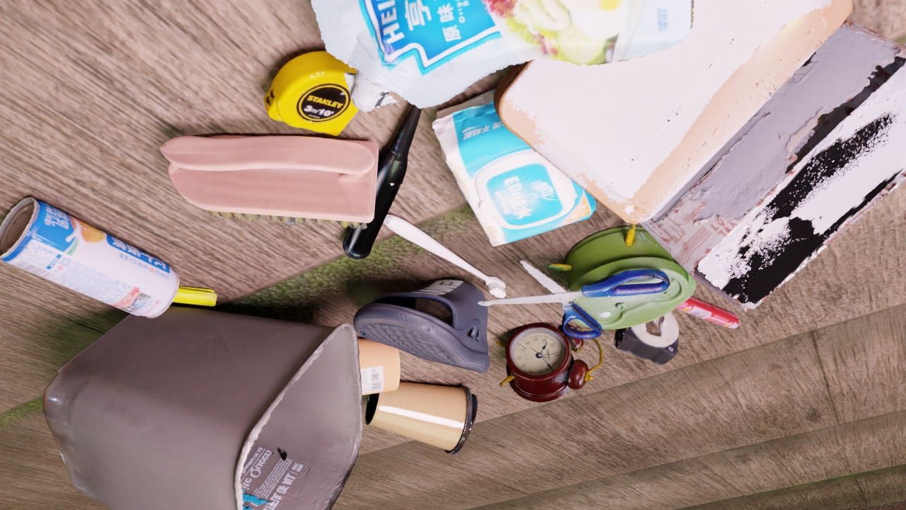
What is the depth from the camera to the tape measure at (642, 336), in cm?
72.8
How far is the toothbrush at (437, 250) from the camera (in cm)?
62.0
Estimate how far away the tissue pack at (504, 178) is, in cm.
48.1
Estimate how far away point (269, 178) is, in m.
0.430
